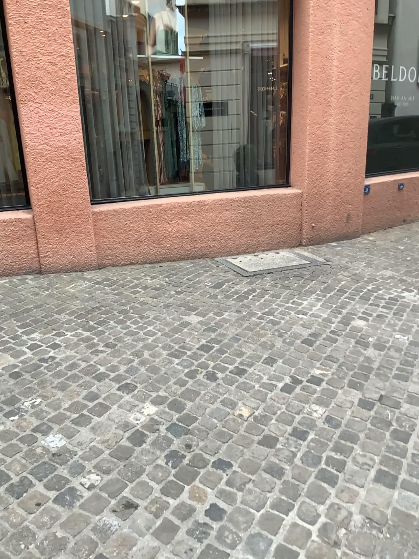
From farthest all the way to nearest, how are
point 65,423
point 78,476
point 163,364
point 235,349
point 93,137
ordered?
point 93,137 → point 235,349 → point 163,364 → point 65,423 → point 78,476

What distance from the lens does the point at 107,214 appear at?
14.8 ft

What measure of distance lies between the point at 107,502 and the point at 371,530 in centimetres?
102

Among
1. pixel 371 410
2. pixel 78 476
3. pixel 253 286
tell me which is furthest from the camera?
pixel 253 286

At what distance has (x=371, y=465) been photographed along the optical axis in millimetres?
2064

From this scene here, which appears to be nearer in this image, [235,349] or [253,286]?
[235,349]

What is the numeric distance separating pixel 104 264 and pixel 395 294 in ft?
8.78

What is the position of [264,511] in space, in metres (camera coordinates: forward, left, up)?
(1.82, -0.22, -0.93)

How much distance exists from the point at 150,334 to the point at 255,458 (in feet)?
4.25

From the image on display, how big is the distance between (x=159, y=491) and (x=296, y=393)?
985mm

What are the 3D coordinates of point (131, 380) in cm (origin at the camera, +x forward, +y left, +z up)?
(262, 44, -60)

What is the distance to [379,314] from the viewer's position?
3.54m

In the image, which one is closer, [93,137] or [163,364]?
[163,364]

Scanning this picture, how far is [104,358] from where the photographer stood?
9.30ft

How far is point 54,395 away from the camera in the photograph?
8.07ft

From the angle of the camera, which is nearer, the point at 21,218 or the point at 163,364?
the point at 163,364

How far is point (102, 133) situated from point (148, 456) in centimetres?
368

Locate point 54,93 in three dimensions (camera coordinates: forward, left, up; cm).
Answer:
(395, 131, 153)

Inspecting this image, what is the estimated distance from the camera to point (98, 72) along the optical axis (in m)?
4.69

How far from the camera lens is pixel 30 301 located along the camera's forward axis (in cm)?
363

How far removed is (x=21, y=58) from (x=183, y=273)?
2295 mm

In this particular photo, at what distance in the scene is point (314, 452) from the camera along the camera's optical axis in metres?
2.13

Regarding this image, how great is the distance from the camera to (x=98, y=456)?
2049mm
